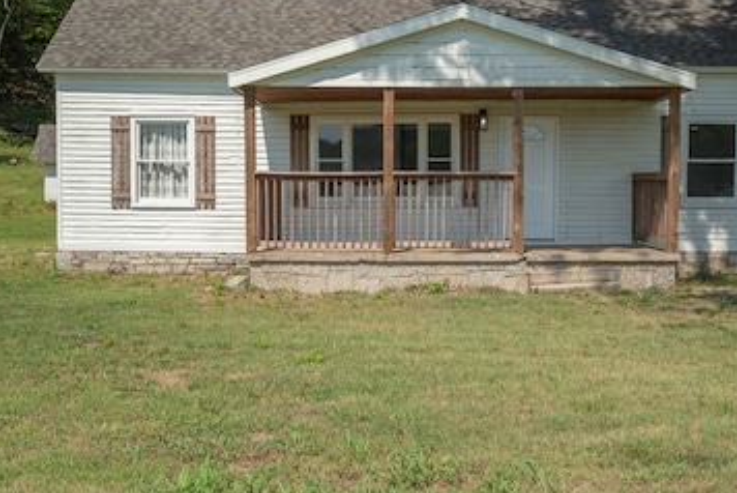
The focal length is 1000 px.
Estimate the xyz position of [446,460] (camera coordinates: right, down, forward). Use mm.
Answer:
(436, 1195, 5580)

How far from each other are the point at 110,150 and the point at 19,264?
2.28 m

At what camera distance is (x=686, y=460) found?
5.61 meters

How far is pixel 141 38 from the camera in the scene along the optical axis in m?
16.3

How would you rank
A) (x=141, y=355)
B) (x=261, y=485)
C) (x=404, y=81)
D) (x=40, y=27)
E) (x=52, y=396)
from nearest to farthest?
(x=261, y=485) < (x=52, y=396) < (x=141, y=355) < (x=404, y=81) < (x=40, y=27)

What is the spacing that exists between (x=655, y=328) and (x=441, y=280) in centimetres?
384

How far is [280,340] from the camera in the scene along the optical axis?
31.6ft

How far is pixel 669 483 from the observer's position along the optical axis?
5.22m

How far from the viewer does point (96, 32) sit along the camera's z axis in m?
16.4

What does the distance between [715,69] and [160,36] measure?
8.82m

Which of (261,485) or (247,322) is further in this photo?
(247,322)

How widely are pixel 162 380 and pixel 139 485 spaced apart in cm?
266

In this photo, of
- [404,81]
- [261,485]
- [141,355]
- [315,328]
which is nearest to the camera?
[261,485]

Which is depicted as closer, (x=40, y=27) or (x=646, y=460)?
(x=646, y=460)

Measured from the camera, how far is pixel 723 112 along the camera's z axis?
15147mm

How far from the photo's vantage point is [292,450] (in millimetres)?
5854

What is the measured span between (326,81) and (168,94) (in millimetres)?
3347

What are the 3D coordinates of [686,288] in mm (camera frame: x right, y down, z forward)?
(4450, 594, 13770)

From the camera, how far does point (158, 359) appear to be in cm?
869

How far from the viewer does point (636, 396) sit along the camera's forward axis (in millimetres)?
7201

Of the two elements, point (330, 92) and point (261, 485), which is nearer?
point (261, 485)

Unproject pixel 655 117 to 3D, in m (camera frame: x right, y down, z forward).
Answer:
(4.52, -2.04, 15.49)

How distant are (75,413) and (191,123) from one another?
948cm
